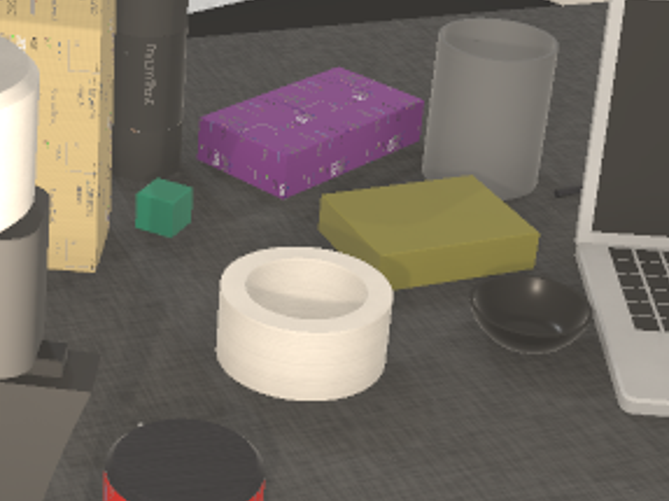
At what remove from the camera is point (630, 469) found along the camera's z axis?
3.150ft

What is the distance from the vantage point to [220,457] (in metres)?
0.872

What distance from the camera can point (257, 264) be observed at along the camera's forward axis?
1036mm

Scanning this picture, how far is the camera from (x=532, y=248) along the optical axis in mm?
1154

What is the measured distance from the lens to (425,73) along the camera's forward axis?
57.91 inches

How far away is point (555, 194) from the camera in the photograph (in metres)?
1.269

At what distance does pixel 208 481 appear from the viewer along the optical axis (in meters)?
0.853

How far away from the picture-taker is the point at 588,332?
109.4 cm

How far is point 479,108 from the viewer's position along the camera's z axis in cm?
122.1
